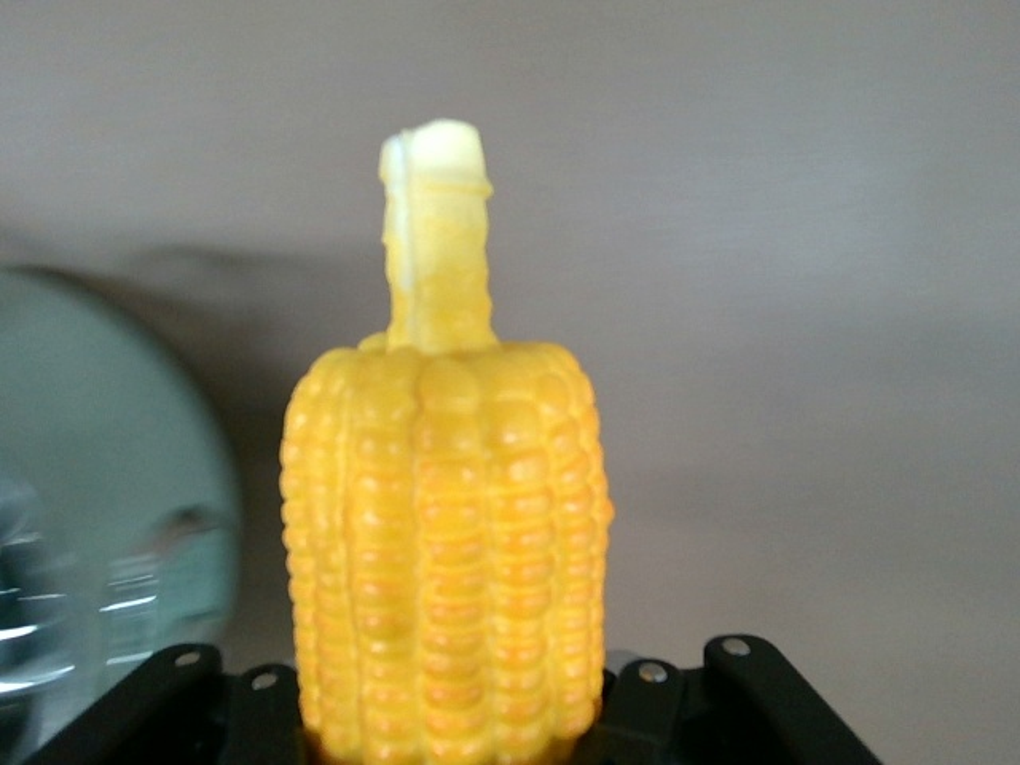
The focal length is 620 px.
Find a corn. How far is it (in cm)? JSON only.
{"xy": [448, 510], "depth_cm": 8.3}
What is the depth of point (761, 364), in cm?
32.3
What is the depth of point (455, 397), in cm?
8.6
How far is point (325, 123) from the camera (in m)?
0.298
